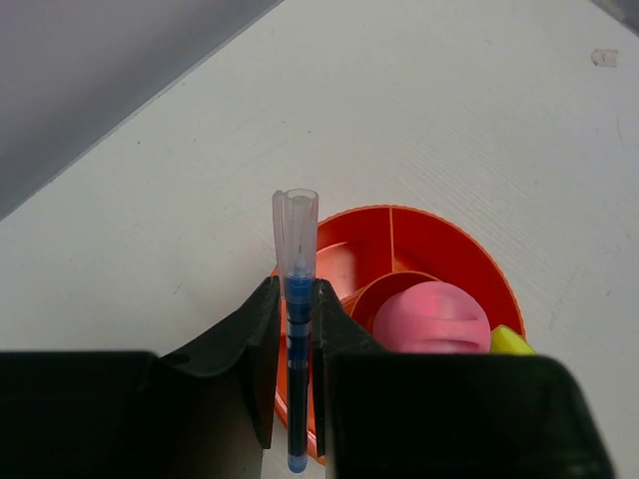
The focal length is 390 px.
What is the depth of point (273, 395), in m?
0.11
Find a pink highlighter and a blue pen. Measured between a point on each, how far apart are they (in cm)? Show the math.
Pink highlighter: at (433, 316), depth ≈ 14.9 cm
Blue pen: at (296, 205), depth ≈ 13.2 cm
Gap across the image ≈ 6.6 cm
Depth gap = 14.9 - 13.2 = 1.7 cm
Distance = √(gap across the image² + depth gap²) = √(6.6² + 1.7²) = 6.8 cm
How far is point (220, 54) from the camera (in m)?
0.35
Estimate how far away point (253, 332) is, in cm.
9.2
